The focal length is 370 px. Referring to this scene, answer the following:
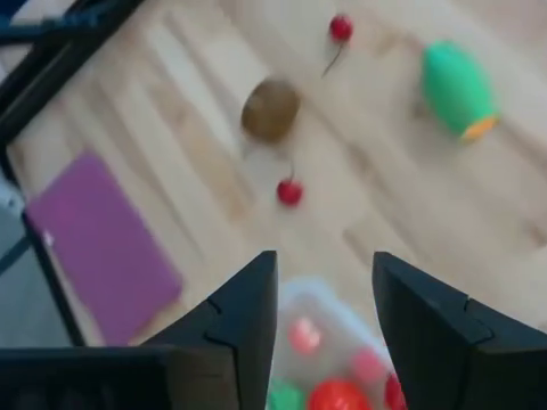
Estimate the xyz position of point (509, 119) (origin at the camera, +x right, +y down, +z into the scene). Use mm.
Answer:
(207, -75, 310)

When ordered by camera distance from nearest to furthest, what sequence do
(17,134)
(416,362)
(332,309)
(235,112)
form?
(416,362), (332,309), (235,112), (17,134)

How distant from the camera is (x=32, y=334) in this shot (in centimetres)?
49.7

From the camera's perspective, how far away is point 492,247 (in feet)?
1.01

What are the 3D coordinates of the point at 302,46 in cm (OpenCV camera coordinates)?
(3.2, -17.4, 40.5)

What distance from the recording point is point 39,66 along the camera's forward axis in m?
0.56

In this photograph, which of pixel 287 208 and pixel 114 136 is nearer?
pixel 287 208

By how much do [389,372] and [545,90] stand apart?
0.28 m

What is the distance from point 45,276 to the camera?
50.4cm

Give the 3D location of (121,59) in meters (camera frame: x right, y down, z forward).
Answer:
(-0.205, -0.196, 0.515)

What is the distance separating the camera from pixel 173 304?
41.7cm

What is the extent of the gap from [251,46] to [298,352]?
33.9 centimetres

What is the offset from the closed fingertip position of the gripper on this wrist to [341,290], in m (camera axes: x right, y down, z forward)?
(0.048, 0.064, 0.247)

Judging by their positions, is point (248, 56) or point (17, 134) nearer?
point (248, 56)

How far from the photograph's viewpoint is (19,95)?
0.57 metres

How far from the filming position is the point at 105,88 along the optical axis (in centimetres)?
51.9

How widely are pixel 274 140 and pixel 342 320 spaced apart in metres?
0.19

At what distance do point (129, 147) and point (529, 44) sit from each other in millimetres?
448

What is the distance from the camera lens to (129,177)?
474 mm

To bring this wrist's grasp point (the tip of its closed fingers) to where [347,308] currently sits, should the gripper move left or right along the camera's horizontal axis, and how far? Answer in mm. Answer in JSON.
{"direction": "right", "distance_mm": 52}

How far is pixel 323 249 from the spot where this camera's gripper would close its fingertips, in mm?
262

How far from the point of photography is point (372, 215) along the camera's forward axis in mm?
352

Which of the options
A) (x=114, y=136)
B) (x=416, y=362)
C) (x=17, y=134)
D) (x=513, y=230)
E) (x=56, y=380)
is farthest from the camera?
(x=17, y=134)

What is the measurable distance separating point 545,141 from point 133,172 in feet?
1.44

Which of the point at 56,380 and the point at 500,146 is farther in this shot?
the point at 500,146

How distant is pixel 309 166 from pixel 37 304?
0.40 m

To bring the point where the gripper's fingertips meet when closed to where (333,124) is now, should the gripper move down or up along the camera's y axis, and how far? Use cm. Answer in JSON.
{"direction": "up", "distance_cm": 10.0}
